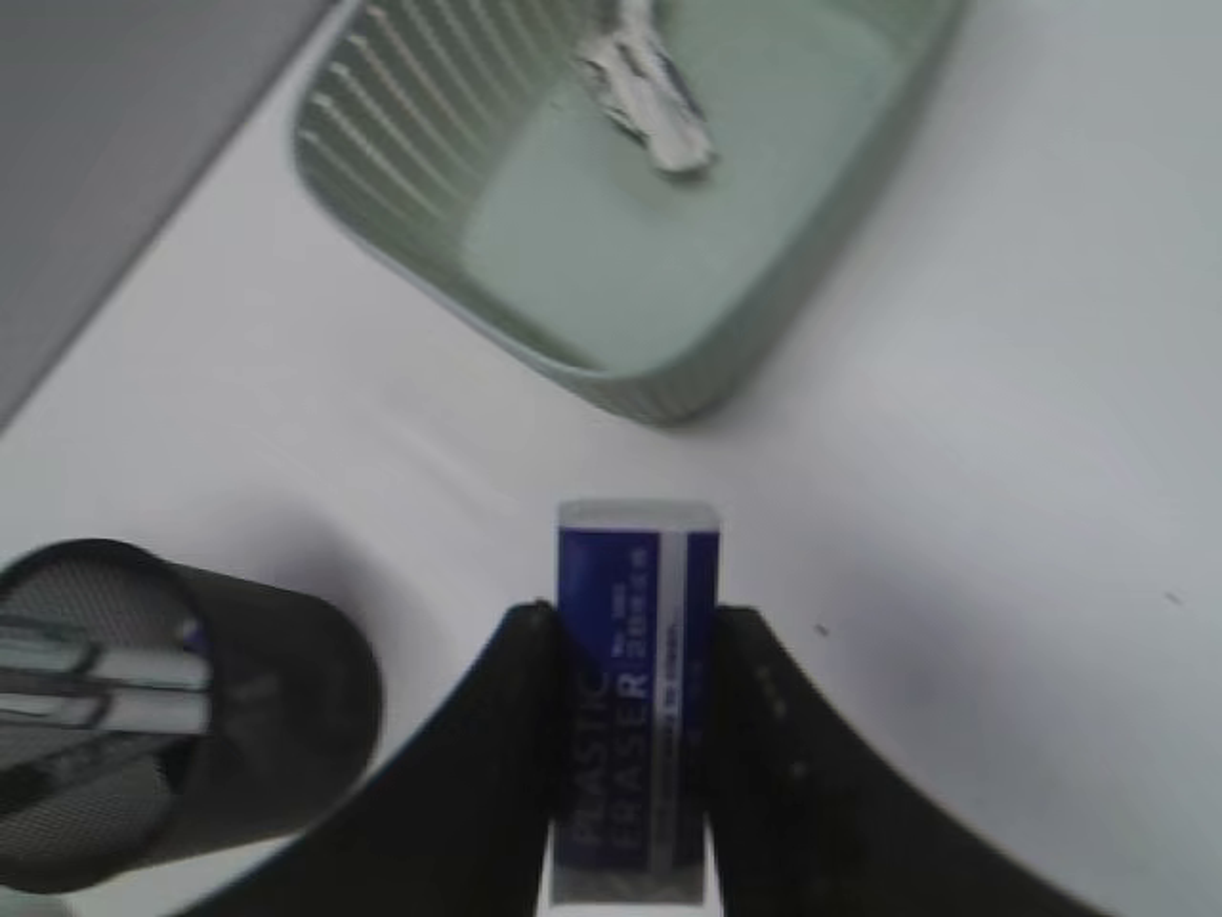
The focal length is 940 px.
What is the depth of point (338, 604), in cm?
32.8
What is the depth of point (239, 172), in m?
0.385
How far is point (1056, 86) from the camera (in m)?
0.334
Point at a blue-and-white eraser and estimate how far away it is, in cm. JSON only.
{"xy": [638, 562], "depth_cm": 10.6}
